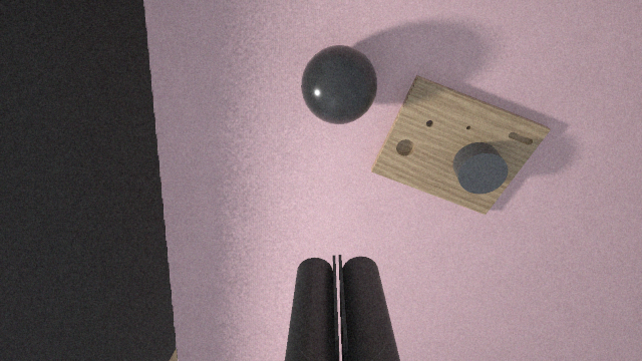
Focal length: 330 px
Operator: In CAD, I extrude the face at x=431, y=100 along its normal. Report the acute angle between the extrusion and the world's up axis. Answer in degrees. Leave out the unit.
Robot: 0
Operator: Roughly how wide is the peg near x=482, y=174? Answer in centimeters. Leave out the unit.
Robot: 4
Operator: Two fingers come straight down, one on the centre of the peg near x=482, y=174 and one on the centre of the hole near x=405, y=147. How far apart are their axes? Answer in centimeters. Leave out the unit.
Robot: 7
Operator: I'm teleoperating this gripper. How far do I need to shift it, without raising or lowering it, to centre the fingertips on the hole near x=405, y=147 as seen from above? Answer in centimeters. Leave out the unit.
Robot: 9
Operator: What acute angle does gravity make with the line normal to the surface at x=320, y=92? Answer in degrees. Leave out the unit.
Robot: 22
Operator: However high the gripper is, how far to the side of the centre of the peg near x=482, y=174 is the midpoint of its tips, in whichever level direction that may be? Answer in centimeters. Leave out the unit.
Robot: 14
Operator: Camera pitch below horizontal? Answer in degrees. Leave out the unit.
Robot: 59
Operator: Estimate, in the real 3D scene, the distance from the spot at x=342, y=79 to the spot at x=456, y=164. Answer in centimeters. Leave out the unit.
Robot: 15
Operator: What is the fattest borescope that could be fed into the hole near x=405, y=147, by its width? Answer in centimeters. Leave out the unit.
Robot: 2
